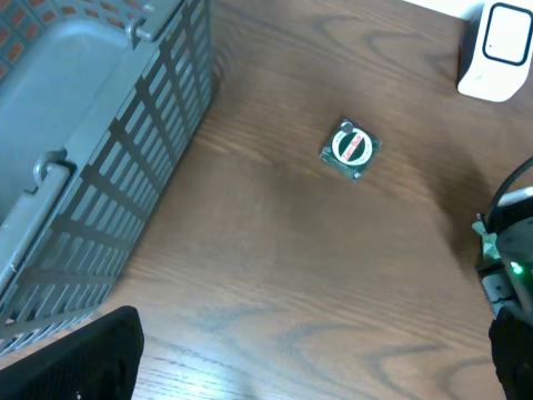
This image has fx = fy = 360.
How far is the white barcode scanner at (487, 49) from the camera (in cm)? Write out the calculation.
Real size ≈ 10.1 cm
Edges: (462, 44), (529, 59)
Apparent size = sqrt((529 - 462)^2 + (59 - 44)^2) = 69 px
Depth = focal length * real size / apparent size = 360 * 10.1 / 69 = 52.7 cm
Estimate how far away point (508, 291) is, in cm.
35.3
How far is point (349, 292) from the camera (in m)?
0.470
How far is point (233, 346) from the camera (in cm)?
43.4
